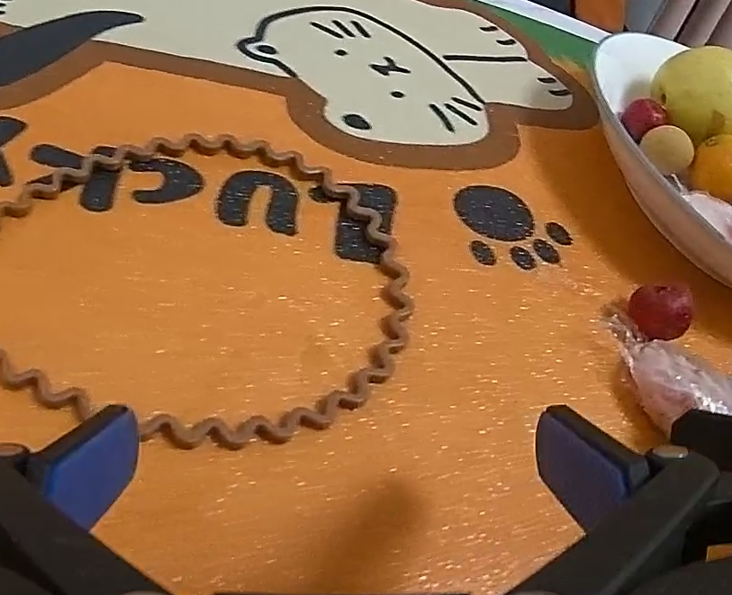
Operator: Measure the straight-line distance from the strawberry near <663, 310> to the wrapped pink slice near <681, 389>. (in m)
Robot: 0.035 meters
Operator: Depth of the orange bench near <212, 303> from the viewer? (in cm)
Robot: 20.7 centimeters
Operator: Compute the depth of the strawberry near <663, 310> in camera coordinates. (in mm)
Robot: 237 millimeters
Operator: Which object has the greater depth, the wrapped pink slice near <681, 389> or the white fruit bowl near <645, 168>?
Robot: the white fruit bowl
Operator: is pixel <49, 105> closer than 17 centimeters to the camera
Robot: no
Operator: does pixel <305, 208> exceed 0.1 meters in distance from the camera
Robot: yes
